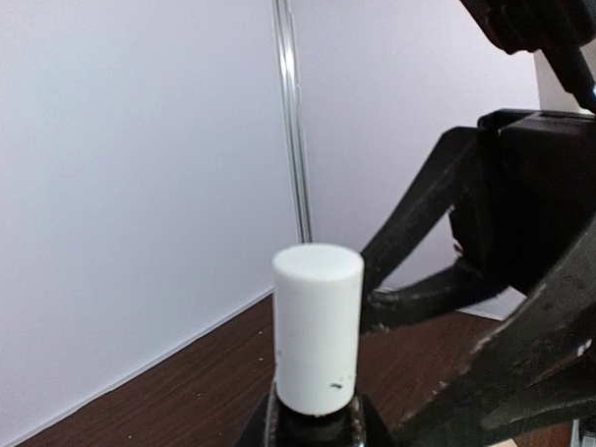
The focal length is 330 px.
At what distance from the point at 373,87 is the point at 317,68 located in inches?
6.46

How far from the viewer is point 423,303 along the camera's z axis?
10.7cm

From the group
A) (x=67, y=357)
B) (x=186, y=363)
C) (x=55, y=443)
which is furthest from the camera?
(x=186, y=363)

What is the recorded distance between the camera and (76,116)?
0.46 m

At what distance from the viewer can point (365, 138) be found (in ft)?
2.41

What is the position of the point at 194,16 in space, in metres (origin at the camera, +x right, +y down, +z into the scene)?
(-0.226, -0.446, 0.595)

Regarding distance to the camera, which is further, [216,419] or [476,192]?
[216,419]

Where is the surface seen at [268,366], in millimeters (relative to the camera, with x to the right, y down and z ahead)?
(-56, 260, 561)

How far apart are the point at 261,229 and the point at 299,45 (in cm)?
48.4

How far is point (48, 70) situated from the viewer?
0.41m

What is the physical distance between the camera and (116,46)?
1.609 feet

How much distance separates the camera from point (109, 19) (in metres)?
0.47

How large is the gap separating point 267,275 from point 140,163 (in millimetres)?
439

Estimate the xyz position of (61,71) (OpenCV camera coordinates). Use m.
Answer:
(-0.402, -0.261, 0.425)

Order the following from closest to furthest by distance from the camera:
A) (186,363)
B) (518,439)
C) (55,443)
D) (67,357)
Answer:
1. (518,439)
2. (55,443)
3. (67,357)
4. (186,363)

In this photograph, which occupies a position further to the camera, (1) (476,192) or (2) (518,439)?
(2) (518,439)

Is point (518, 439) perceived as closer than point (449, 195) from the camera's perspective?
No

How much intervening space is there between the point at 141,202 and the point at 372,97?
0.53 meters

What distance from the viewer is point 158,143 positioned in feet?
1.94

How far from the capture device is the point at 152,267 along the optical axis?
24.02 inches

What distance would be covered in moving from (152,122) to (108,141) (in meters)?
0.10

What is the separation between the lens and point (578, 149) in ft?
0.21

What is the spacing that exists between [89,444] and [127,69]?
0.66 m
